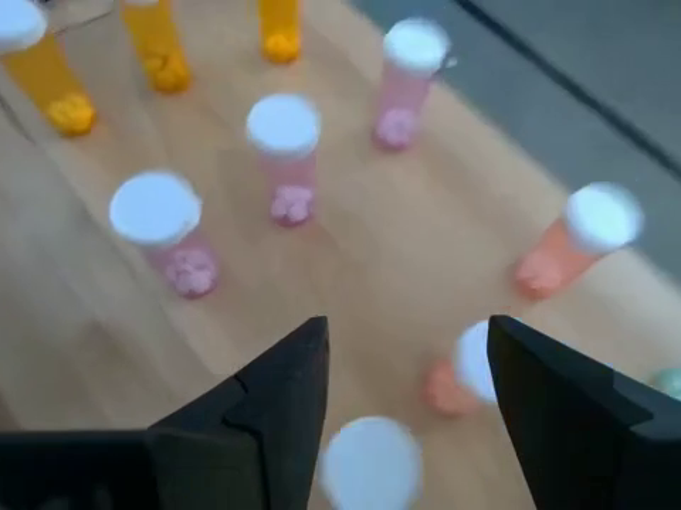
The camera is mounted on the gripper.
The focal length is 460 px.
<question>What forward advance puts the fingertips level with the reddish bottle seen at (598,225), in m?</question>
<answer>0.063 metres from the fingertips.</answer>
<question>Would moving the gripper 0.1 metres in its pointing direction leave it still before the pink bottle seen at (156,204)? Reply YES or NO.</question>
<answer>NO</answer>
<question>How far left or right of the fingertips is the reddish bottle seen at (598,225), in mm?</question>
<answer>Best guess: 71 millimetres to the right.</answer>
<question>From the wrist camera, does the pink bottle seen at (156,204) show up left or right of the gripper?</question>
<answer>Looks like left.</answer>
